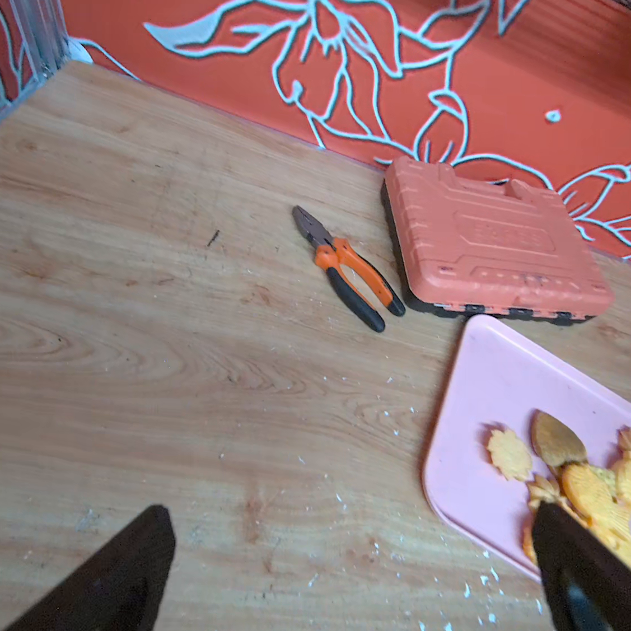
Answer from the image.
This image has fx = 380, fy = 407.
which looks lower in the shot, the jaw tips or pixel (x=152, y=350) the jaw tips
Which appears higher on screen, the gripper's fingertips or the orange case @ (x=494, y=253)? the orange case @ (x=494, y=253)
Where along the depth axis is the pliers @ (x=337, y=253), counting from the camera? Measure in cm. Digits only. 40.4
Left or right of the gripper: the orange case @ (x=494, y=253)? right
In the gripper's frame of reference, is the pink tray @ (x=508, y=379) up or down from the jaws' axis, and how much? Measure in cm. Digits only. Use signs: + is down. +15.8
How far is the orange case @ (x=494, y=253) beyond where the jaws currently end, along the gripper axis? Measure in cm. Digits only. 34.1
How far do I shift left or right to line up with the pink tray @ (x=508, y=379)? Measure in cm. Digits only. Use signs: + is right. +17.3
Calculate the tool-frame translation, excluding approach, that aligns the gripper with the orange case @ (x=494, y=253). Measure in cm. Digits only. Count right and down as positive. +16.2, +4.8
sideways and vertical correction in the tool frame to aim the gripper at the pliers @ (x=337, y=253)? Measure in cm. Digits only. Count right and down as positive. -1.2, +4.2
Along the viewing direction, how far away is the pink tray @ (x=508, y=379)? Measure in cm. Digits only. 40.8
